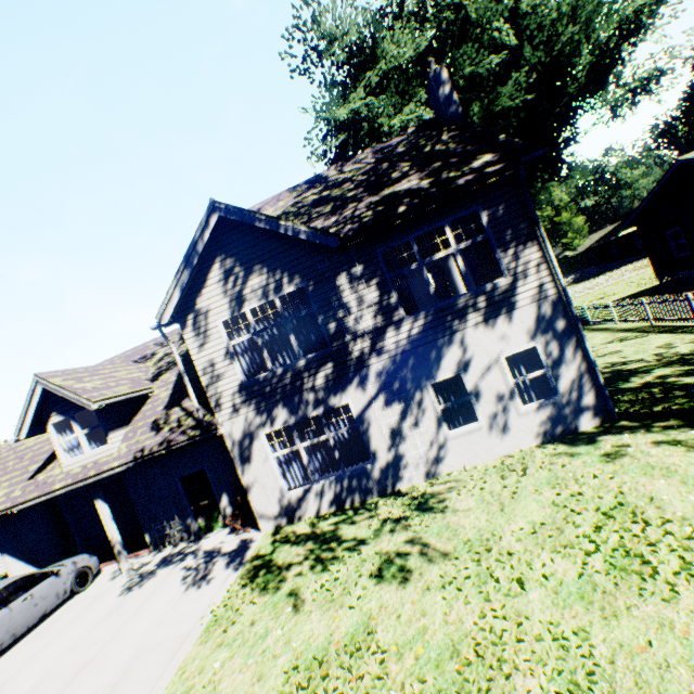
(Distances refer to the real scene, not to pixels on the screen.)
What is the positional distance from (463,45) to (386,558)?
137 feet

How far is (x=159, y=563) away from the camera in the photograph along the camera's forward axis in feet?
36.4

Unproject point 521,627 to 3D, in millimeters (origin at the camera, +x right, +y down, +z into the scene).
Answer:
(2273, 3660, 4531)

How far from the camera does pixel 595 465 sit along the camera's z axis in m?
7.26

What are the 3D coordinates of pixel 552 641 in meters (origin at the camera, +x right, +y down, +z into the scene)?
(2.49, 3.57, 4.21)

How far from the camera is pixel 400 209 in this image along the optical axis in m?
9.05

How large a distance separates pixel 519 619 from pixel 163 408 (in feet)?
37.1

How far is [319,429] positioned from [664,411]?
8692 mm

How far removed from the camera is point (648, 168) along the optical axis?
217 feet

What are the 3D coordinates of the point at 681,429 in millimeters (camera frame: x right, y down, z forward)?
(7050, 1748, 7312)

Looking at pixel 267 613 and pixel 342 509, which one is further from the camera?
pixel 342 509

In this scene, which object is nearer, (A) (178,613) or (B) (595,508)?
(B) (595,508)

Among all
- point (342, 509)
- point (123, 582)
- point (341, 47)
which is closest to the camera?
point (342, 509)

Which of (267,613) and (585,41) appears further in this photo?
(585,41)

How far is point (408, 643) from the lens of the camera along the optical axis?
4.93 meters

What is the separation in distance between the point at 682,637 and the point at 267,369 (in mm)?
9238

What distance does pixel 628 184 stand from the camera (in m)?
69.1

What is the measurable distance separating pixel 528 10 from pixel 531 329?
4032 cm

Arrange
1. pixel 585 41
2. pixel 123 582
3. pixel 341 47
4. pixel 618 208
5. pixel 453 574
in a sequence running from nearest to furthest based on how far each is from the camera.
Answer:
pixel 453 574, pixel 123 582, pixel 341 47, pixel 585 41, pixel 618 208

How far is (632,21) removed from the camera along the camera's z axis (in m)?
31.1

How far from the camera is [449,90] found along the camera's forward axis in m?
12.2

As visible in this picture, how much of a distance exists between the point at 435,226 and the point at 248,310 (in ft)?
18.5

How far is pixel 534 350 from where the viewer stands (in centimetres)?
927
